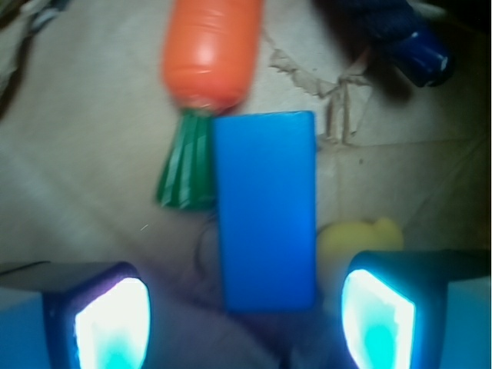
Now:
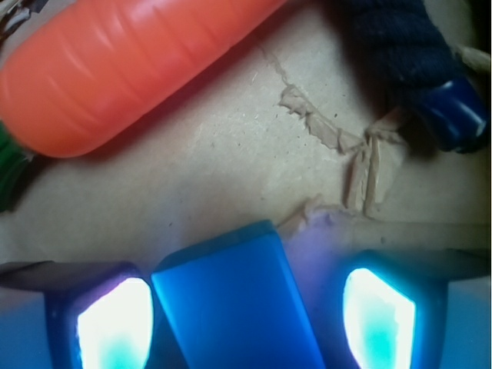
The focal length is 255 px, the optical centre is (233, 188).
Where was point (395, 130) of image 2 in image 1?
[360, 74]
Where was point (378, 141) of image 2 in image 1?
[348, 85]
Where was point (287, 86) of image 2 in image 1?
[275, 51]
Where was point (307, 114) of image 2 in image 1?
[292, 70]
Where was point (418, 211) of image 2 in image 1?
[386, 135]
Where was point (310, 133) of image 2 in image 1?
[296, 85]
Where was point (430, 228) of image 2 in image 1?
[397, 148]
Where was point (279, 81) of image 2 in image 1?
[268, 48]
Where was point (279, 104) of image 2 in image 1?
[270, 65]
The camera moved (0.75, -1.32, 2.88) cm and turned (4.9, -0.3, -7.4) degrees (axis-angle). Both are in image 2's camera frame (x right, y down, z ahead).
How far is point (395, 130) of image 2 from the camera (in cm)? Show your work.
Same point in image 1: (360, 74)
Lens distortion: too large to triangulate
Depth ≈ 8.3 cm
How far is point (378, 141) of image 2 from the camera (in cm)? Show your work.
Same point in image 1: (348, 85)
Lens distortion: small
Corrected for the turn = (348, 85) rotated by (-4.9, 0.3, 7.4) degrees = (357, 124)
Parallax in x = 357 − 378 = -21 px
Pixels from centre = 357 − 233 = 124 px
Depth = (focal length × move right − pixels from centre × move ahead) / parallax = (255 × 0.75 − 124 × 2.88) / (-21) = (191.25 − 357.12) / (-21) = -165.87 / (-21) = 7.9 cm
